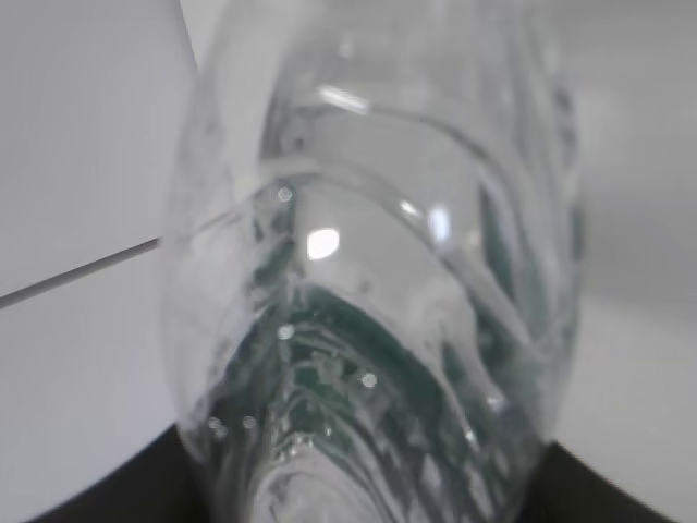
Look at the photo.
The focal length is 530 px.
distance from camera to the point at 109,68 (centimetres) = 36.4
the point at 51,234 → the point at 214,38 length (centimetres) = 16.9
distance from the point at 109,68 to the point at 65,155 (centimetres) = 6.6
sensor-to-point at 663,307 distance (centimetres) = 21.6
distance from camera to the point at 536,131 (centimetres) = 22.6
